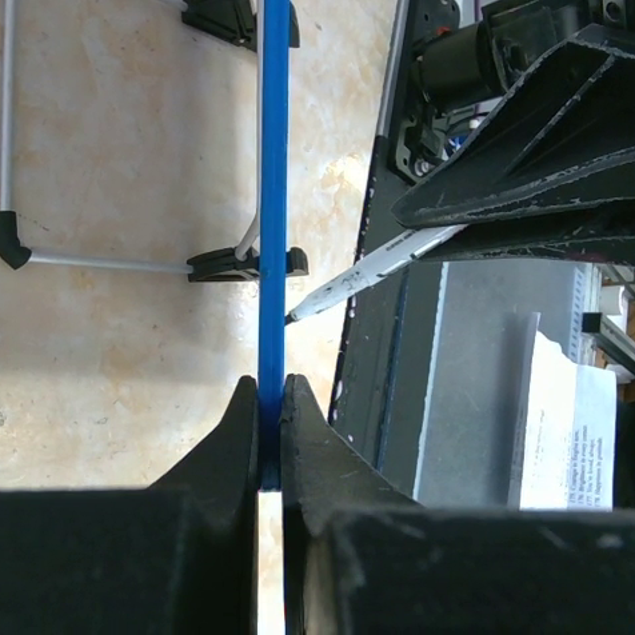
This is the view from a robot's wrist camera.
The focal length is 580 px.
> Could you work out how far sideways the hand must move to line up with the white marker located at x=412, y=244?
4.7 centimeters to the right.
> remaining fingertip advance to the white marker located at x=412, y=244?
6.3 centimeters.
